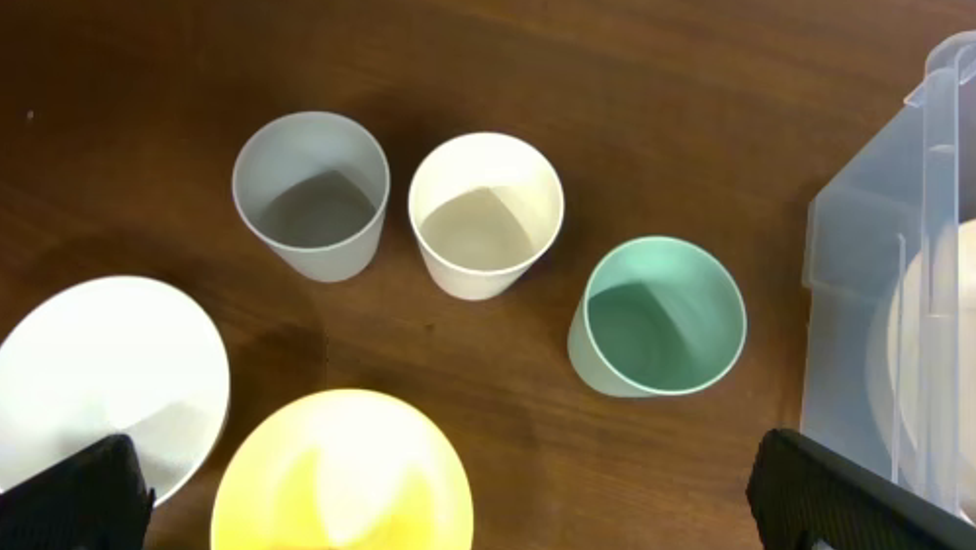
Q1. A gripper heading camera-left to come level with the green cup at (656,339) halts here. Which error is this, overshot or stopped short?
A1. overshot

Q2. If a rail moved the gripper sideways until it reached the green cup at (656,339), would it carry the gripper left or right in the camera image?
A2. right

